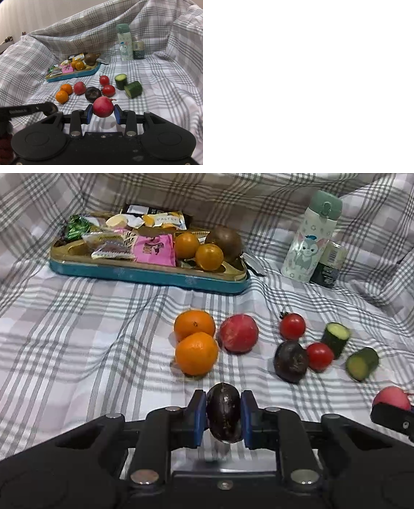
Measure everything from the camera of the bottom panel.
[INFO] the pale green bottle near column 310, row 238 to the dark purple fruit near column 223, row 411 dist: 426 mm.
[INFO] the blue tin tray near column 150, row 276 to the red radish near column 239, row 333 dist: 156 mm.
[INFO] the spot at column 213, row 479 to the dark can near column 329, row 266 dist: 531 mm.
[INFO] the spot at column 411, row 174 to the spot at column 234, row 291 dist: 484 mm.
[INFO] the spot at column 395, row 371 to the spot at column 154, row 257 dist: 395 mm.
[INFO] the spot at column 152, row 423 to the spot at column 399, row 281 dist: 597 mm.
[INFO] estimated depth of the red radish near column 239, row 333: 284 mm.
